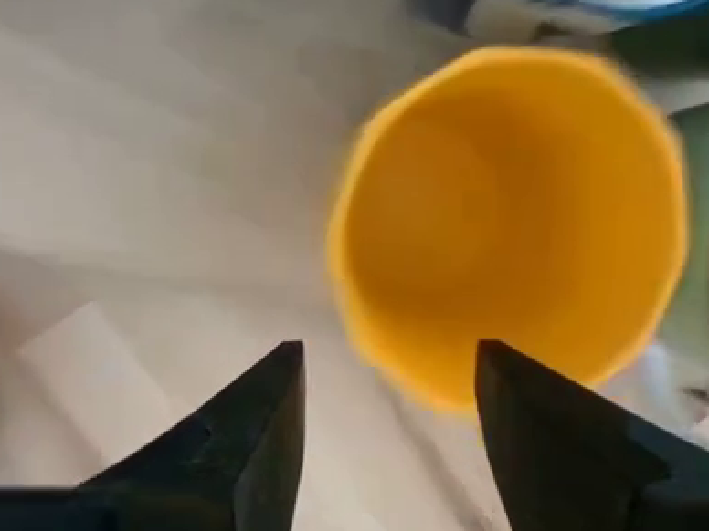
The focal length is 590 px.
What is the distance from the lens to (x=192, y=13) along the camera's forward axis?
214 mm

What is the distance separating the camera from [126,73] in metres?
0.216

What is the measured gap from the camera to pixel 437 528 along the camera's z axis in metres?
0.327

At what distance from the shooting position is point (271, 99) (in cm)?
22.7

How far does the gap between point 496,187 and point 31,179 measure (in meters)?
0.176

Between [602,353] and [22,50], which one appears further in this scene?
[22,50]

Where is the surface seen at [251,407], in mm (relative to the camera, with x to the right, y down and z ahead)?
(-13, 18, 76)

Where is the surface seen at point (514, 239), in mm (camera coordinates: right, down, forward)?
(59, -10, 221)

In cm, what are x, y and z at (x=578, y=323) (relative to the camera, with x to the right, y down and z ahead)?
(6.8, 1.8, 18.0)

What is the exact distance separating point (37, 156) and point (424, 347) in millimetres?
158

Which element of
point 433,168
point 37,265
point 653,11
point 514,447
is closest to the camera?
point 514,447

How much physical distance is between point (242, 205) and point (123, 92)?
0.061 m

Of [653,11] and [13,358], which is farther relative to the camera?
[13,358]

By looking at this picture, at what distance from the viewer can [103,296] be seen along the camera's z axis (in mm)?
270

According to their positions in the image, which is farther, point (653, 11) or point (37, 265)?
point (37, 265)

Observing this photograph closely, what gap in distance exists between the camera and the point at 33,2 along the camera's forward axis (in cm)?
20.4

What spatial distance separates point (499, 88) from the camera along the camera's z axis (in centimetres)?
17.2

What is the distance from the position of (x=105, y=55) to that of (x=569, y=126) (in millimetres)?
163

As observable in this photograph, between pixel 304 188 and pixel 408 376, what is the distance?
0.104m

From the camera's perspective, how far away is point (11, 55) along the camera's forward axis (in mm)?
207

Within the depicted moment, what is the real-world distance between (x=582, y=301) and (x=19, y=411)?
0.829 feet

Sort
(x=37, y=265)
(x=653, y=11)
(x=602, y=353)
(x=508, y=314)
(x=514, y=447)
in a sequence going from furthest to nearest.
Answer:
(x=37, y=265), (x=508, y=314), (x=602, y=353), (x=653, y=11), (x=514, y=447)

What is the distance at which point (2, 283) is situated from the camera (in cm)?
26.2
